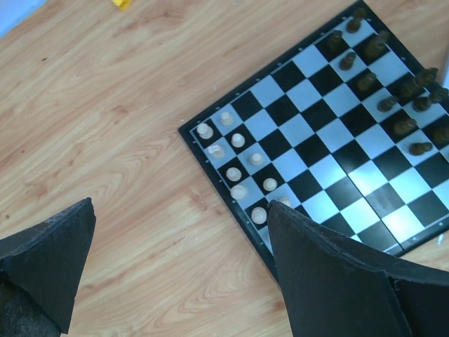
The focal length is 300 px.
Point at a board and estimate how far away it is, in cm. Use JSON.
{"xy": [387, 196], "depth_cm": 35.2}
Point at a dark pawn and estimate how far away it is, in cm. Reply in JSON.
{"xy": [346, 62], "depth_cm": 35.8}
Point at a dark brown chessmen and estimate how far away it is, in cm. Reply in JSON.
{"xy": [419, 147], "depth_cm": 33.3}
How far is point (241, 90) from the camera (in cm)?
40.2
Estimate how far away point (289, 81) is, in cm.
38.8
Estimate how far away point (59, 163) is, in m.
0.48
